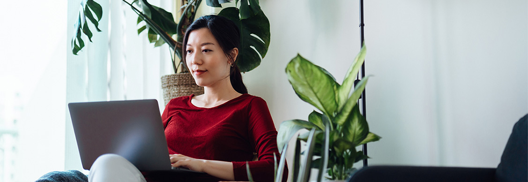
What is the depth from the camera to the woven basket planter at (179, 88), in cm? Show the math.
Opposite edges: (163, 99), (203, 88)
Actual span across the view ≈ 20.5 cm
Span in pixels = √((203 − 163)² + (99 − 88)²) = 41 px
Focal length ≈ 410 px
Distance from the camera = focal length × actual span ÷ span in pixels = 410 × 20.5 ÷ 41 = 205.0 cm
